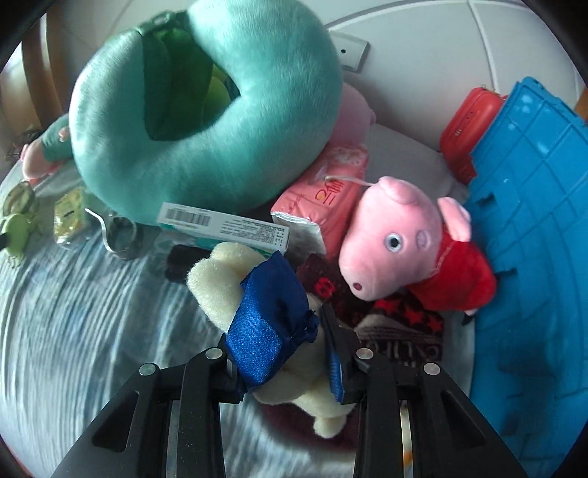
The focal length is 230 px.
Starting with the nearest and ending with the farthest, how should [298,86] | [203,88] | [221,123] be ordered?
1. [298,86]
2. [221,123]
3. [203,88]

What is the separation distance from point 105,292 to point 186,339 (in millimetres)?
109

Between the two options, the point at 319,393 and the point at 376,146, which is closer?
the point at 319,393

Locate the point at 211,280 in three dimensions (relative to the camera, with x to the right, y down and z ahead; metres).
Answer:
(-0.035, 0.013, 0.098)

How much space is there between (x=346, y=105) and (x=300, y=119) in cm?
10.6

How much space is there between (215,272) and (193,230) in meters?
0.078

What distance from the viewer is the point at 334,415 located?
89mm

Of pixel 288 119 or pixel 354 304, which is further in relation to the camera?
pixel 354 304

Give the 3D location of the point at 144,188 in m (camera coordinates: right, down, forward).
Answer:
(-0.129, -0.055, 0.168)

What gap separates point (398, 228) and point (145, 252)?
24.8 centimetres

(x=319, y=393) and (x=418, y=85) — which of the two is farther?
(x=418, y=85)

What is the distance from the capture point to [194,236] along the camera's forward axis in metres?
0.174

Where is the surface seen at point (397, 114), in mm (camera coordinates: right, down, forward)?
(268, -337, 440)

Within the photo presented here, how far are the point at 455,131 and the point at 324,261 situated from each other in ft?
1.518

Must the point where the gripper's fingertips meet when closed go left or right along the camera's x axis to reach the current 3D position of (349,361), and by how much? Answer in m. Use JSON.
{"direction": "right", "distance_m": 0.021}

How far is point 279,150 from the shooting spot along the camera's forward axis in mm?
171

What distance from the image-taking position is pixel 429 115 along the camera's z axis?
0.413 meters

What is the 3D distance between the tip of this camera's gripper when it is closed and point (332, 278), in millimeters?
68

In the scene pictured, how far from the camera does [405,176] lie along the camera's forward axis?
0.353m

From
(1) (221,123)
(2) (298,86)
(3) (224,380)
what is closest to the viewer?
(3) (224,380)

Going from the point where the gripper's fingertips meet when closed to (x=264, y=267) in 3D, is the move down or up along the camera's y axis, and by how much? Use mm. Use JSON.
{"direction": "up", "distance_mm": 29}

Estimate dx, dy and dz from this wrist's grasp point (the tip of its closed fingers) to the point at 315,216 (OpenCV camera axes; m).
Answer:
(0.019, -0.062, 0.044)

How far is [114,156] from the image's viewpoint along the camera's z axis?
0.473ft

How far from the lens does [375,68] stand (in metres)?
0.355

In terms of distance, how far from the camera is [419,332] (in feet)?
0.666

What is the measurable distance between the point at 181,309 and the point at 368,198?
0.647 feet

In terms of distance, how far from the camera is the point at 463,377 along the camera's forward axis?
197 millimetres
